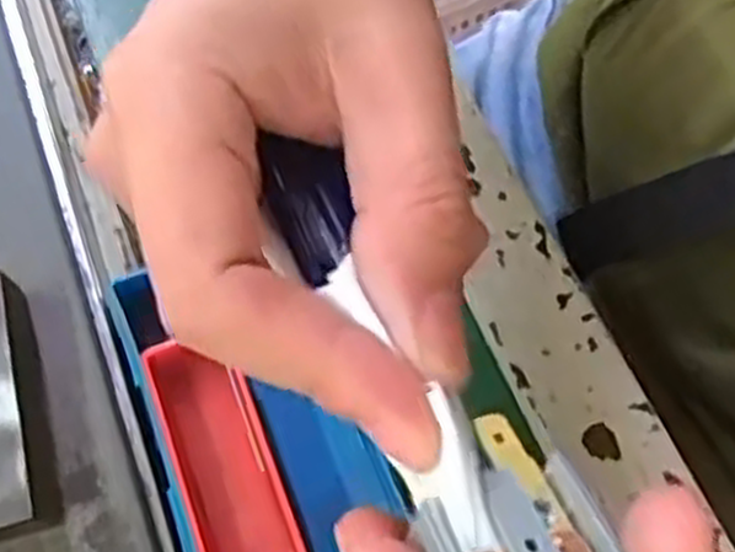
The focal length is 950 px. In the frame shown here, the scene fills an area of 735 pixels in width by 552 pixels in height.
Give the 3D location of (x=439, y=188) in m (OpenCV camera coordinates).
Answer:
(0.012, -0.015, 0.163)

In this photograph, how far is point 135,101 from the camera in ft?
0.51

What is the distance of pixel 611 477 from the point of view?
342 mm

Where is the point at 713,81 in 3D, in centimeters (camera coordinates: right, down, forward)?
(12.3, -7.2, 35.5)

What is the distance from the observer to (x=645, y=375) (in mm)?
415

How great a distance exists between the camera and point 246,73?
16.1 cm

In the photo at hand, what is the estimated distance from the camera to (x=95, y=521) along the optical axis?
12.11 inches

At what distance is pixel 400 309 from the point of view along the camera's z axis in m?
0.16

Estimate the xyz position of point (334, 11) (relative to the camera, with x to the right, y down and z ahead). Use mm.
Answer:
(-6, -49, 170)

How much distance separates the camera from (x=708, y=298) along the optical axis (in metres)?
0.37

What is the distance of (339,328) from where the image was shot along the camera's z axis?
0.515 ft

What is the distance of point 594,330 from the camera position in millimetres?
359
